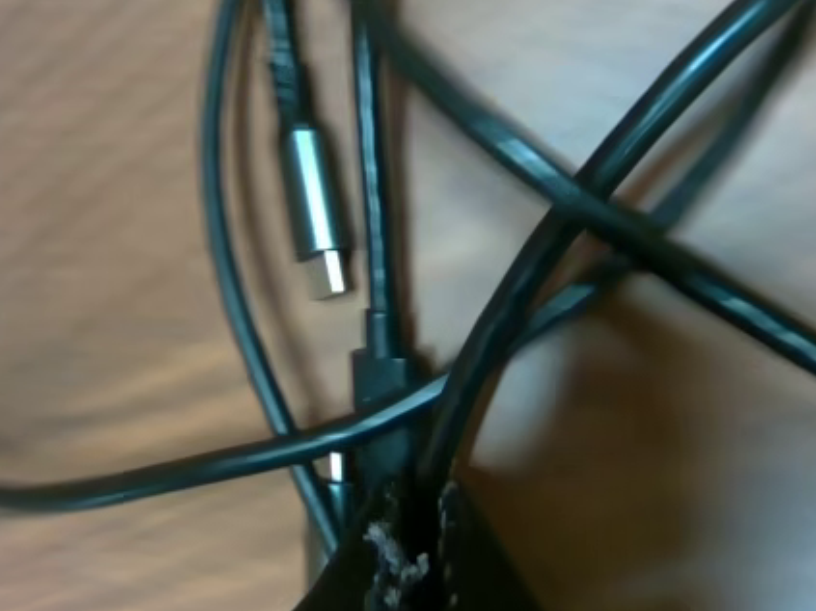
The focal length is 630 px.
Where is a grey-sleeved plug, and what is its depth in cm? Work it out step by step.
Location: (313, 205)
Edges: (298, 126), (330, 295)
Size in pixels = √((330 − 298)² + (295 − 126)²) = 172 px
True size ≈ 3.0 cm
Distance from the camera = focal length × true size ÷ size in pixels = 630 × 3.0 ÷ 172 = 11.0 cm
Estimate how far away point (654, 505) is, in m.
0.10
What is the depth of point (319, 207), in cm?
10.7
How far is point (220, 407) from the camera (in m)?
0.12
